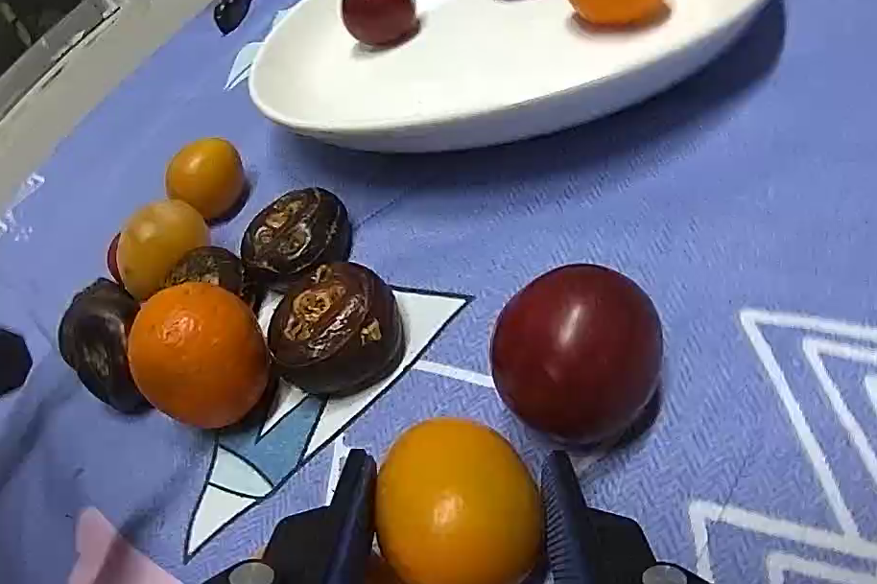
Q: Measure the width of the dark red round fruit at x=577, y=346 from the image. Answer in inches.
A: 1.4in
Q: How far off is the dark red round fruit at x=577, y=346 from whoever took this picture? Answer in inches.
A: 4.4in
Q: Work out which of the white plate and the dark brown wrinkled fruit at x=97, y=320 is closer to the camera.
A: The dark brown wrinkled fruit
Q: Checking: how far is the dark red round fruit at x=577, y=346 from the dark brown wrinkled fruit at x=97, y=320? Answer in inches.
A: 6.6in
